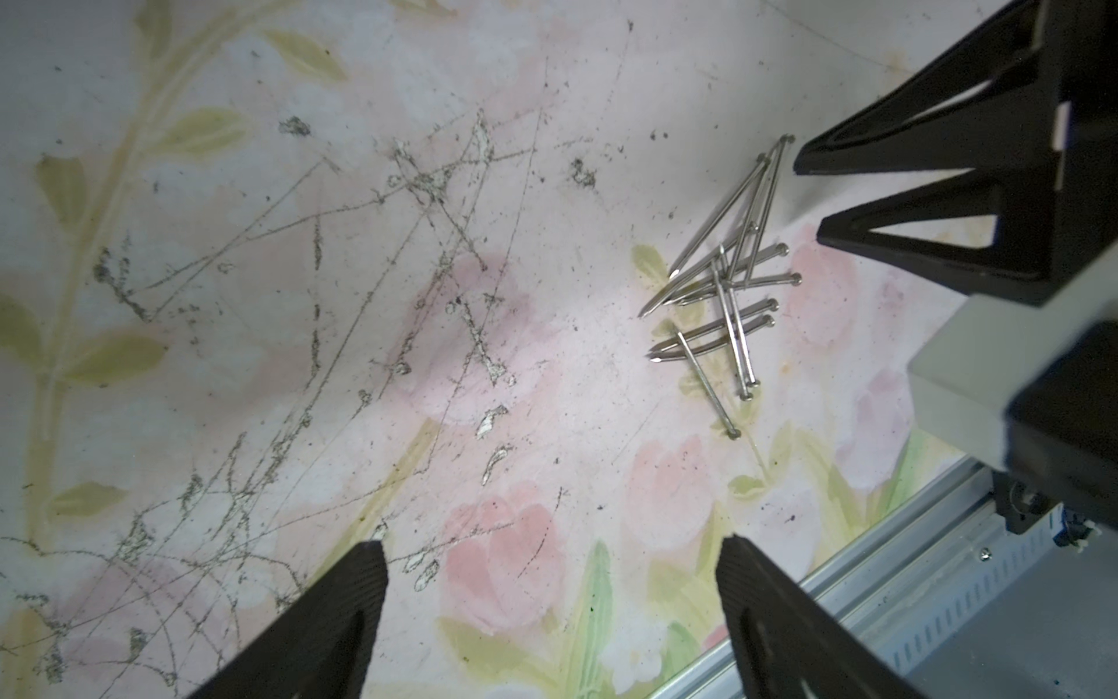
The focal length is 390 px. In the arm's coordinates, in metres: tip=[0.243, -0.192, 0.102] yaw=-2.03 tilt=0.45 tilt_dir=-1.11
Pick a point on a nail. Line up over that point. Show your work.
Nail: at (731, 430)
Going straight down, the gripper lands at: (497, 435)
Gap right in the picture ≈ 0.127 m
Gap up in the picture ≈ -0.010 m
Picture right, in the arm's axes = (cos(yaw), sin(yaw)) = (cos(-2.03), sin(-2.03)) = (-0.443, -0.896)
Picture up, in the arm's axes = (-sin(yaw), cos(yaw)) = (0.896, -0.443)
Move = gap right · picture right + gap up · picture up = 0.127 · (-0.443, -0.896) + (-0.010) · (0.896, -0.443) = (-0.065, -0.109) m
Target = tip + move = (0.243, -0.192) + (-0.065, -0.109) = (0.178, -0.301) m
Length of the move = √((-0.065)² + (-0.109)²) = 0.127 m
Lined up already (within 0.02 m)? 0.127 ≥ 0.02, so no
